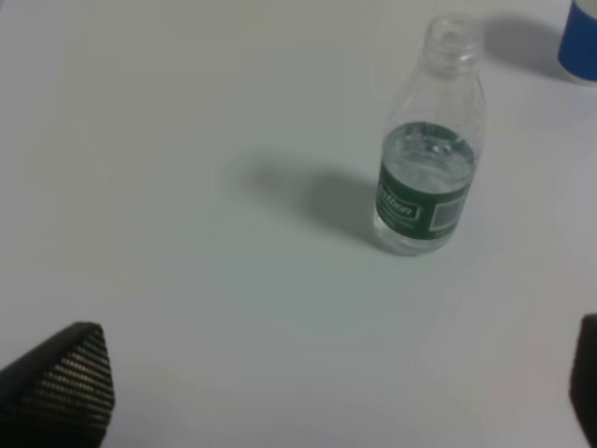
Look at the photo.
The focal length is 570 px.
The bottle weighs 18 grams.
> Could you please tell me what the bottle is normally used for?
It is normally used for holding a drink, such as water.
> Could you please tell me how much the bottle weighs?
18 grams
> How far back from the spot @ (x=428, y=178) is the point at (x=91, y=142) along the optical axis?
roughly 16.3 centimetres
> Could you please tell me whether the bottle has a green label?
Yes, the bottle has a green label.
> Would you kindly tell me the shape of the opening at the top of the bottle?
Round
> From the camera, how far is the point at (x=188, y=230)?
roughly 44.0 centimetres
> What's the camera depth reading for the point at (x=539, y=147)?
roughly 47.4 centimetres
